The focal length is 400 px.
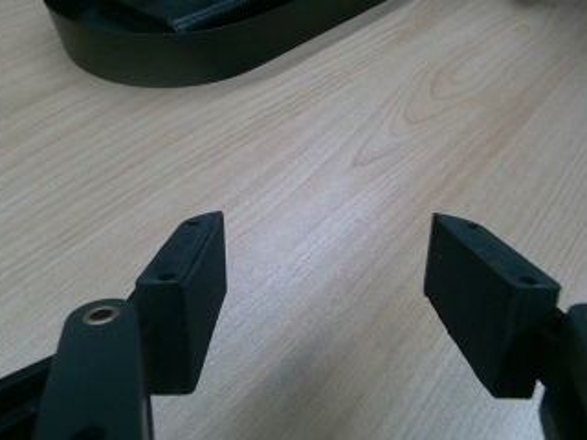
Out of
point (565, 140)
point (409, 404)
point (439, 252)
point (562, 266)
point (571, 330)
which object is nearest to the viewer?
point (571, 330)

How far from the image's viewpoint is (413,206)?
0.175 meters

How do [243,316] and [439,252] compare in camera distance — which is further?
[243,316]

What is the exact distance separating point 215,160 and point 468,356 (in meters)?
0.141

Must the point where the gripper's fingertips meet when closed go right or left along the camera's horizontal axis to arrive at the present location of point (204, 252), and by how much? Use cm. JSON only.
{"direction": "left", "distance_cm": 2.7}

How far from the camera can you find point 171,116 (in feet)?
0.680

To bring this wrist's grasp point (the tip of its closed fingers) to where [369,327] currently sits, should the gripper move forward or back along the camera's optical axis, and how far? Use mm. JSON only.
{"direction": "forward", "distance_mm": 25}

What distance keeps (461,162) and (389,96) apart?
0.060 metres

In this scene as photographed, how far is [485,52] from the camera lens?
0.852ft

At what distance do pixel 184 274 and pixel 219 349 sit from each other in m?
0.069

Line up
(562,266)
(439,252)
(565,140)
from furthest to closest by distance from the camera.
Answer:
1. (565,140)
2. (562,266)
3. (439,252)

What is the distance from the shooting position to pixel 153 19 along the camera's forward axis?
9.02 inches

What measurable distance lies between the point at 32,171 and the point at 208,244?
0.141 metres

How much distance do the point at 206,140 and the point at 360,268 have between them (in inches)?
3.94

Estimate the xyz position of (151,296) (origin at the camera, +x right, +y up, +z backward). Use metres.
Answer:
(-0.025, -0.013, -0.069)

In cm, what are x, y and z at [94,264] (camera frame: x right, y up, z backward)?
(-7.6, -1.7, -15.0)

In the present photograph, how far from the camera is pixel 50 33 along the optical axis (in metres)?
0.256

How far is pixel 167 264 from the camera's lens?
0.246 feet

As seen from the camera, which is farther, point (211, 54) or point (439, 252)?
point (211, 54)

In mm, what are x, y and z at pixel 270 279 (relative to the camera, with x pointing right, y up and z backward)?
(-9, -22, -149)

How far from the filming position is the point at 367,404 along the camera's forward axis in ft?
0.403

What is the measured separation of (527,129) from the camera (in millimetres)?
211

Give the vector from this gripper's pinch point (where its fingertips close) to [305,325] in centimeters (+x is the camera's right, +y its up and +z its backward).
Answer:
(-0.4, -2.9, -2.5)

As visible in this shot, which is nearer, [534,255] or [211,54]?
[534,255]

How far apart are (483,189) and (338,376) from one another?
0.364 ft

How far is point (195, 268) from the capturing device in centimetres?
7.6

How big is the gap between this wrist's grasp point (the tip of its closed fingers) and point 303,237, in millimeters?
48
